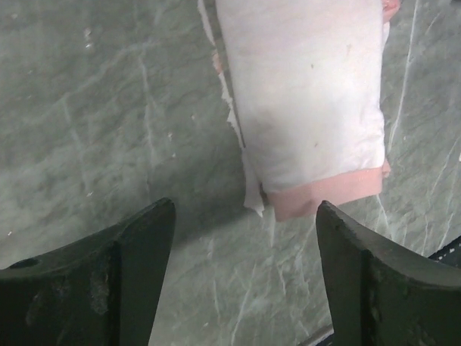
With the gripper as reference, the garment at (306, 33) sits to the right.
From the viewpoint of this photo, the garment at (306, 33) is 15.0 centimetres away.
